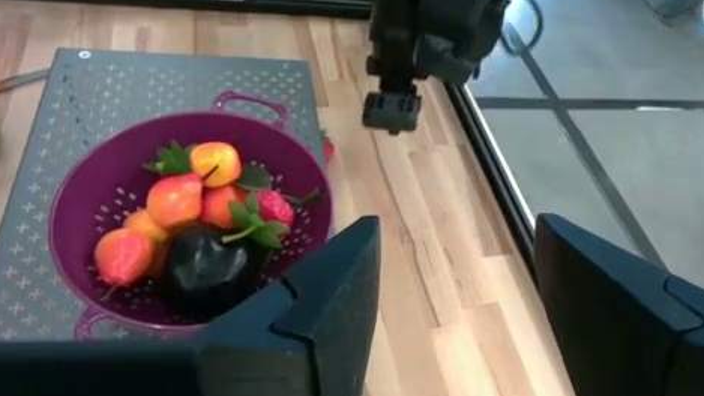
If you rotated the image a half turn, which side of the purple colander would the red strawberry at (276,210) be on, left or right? left
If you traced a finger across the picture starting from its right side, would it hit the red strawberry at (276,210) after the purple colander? no
